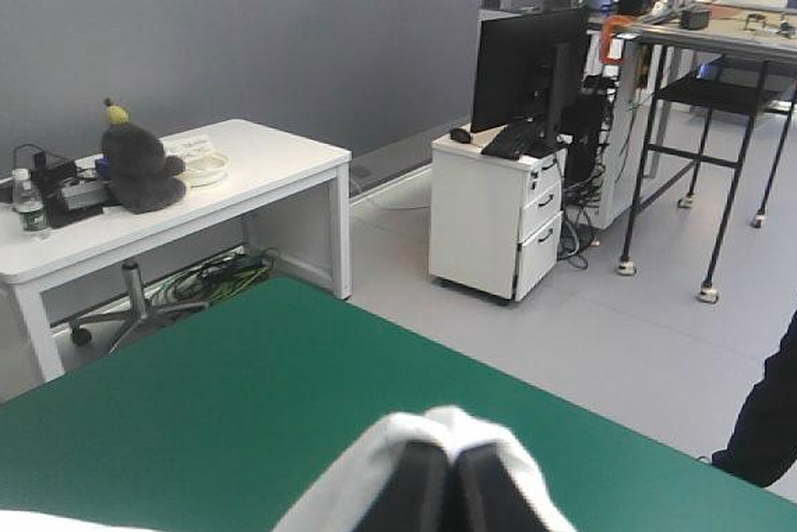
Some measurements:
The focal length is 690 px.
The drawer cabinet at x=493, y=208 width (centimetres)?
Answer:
Just about 54.0 centimetres.
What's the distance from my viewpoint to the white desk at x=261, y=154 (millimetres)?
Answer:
2333 millimetres or so.
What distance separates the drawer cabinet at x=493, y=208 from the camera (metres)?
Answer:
Approximately 2.503 metres.
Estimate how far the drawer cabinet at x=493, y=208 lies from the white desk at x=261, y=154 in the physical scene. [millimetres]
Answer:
It's about 828 millimetres.
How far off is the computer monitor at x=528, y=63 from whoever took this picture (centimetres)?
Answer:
It's about 252.0 centimetres away.
